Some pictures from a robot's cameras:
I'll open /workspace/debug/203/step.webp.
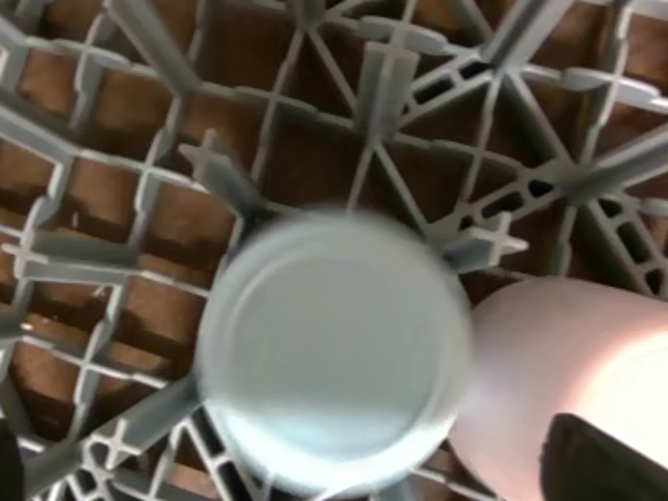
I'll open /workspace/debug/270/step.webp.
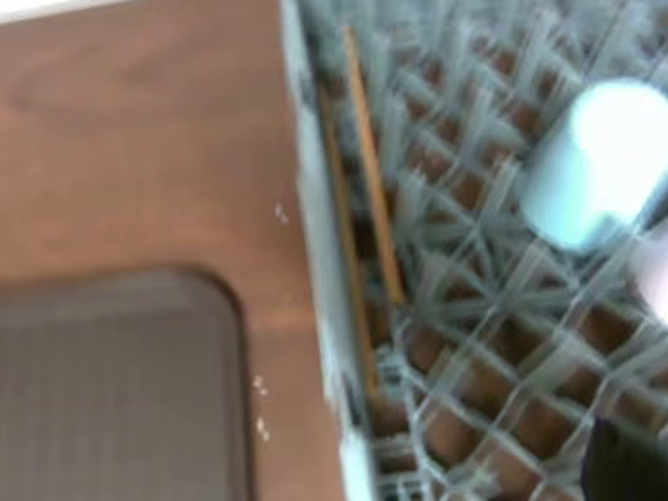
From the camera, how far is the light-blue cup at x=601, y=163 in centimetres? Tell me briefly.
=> Around 32.3 centimetres.
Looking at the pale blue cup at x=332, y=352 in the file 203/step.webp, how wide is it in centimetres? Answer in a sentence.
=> It's about 6.0 centimetres across.
